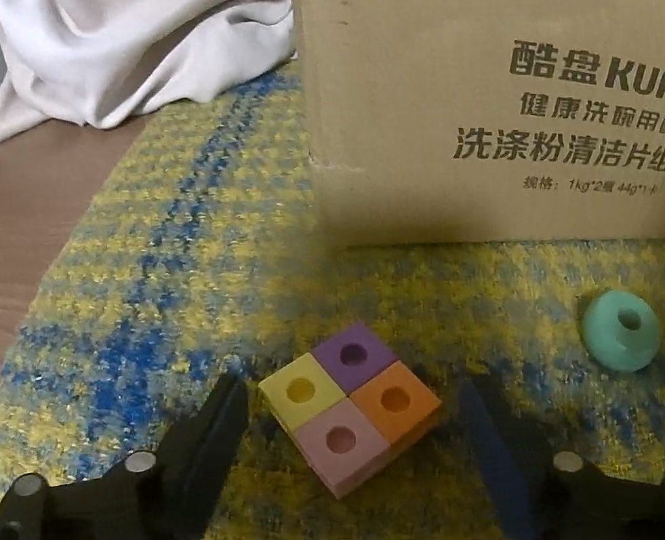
Operator: How do pixel <537, 66> and pixel <478, 255> compare, which is closer to the camera?
Robot: pixel <537, 66>
Operator: How far is pixel <631, 158> from pixel <162, 280>? Answer in meters.
Robot: 0.213
Operator: Of pixel <586, 26> and pixel <162, 280>, which one is farther from the camera?
Robot: pixel <162, 280>
Operator: What is the distance between the camera and pixel <631, 158>? Answer in meters.
Robot: 0.137
Operator: What is the depth value of pixel <41, 341>? Answer in meters.
Robot: 0.162
